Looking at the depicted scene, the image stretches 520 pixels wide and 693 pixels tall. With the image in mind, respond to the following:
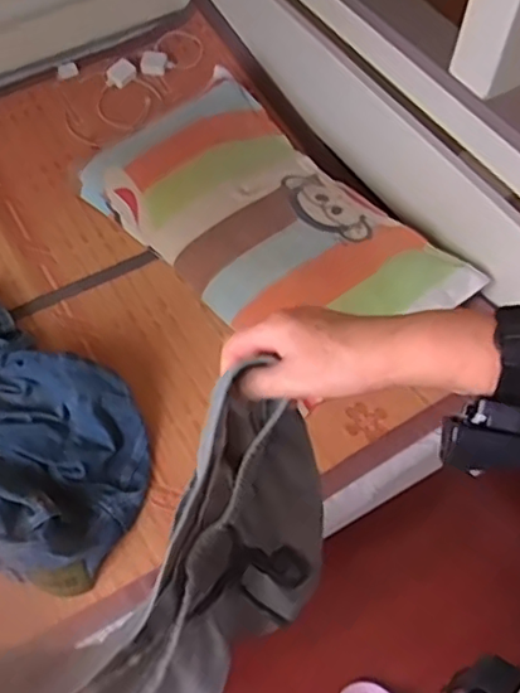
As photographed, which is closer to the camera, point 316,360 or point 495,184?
point 316,360

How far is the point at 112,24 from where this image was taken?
5.587 ft

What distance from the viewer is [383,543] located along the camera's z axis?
138.3cm

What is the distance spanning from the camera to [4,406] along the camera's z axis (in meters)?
1.101

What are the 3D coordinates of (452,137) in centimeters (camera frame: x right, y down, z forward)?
(30.4, -33.0, 113.6)

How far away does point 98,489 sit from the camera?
3.480ft

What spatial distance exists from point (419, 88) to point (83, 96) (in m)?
0.808

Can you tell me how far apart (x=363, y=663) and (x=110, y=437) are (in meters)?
0.729

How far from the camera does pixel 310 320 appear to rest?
45.9cm

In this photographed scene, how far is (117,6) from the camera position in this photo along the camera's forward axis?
1688mm

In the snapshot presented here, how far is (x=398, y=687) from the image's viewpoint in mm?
1405

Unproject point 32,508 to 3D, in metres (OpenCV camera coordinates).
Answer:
(-0.333, 0.236, 0.998)

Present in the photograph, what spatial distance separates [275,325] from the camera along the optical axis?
18.37 inches

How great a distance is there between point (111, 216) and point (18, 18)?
2.074 ft

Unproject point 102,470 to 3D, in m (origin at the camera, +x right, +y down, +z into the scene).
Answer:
(-0.249, 0.196, 1.087)

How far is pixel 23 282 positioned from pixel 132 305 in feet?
0.720

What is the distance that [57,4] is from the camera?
1.642 m

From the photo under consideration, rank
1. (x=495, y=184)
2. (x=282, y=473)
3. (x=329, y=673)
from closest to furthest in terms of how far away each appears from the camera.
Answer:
(x=282, y=473), (x=495, y=184), (x=329, y=673)

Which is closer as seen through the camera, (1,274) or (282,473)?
(282,473)

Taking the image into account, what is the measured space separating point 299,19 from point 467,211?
1.719 feet

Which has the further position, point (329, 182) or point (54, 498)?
point (329, 182)

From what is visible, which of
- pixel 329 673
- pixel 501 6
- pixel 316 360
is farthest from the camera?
pixel 329 673

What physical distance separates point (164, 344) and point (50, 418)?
0.249 m
